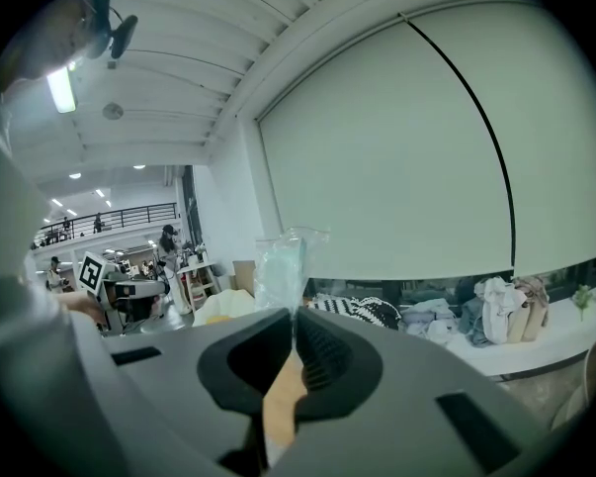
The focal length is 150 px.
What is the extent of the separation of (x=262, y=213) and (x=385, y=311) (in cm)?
128.2

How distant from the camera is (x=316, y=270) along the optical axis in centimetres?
137.1

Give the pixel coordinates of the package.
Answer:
(280, 267)

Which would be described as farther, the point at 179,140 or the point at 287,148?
the point at 179,140

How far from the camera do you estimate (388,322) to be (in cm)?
66.2

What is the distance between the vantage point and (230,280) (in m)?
2.310

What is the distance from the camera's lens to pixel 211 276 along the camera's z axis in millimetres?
2156

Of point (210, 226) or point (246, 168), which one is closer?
point (246, 168)

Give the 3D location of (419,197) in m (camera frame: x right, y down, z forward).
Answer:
(0.727, -0.242, 0.734)

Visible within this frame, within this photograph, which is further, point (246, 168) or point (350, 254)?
point (246, 168)

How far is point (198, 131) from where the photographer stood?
5.409ft

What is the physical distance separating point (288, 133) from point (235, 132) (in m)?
0.732

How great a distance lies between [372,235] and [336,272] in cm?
44.5

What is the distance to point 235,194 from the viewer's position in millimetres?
1700

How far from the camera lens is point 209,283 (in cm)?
220.5

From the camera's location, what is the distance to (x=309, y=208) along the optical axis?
4.201 ft

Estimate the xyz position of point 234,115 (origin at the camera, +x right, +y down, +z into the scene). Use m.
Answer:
(-0.759, -1.481, 1.406)

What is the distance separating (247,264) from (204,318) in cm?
92.8
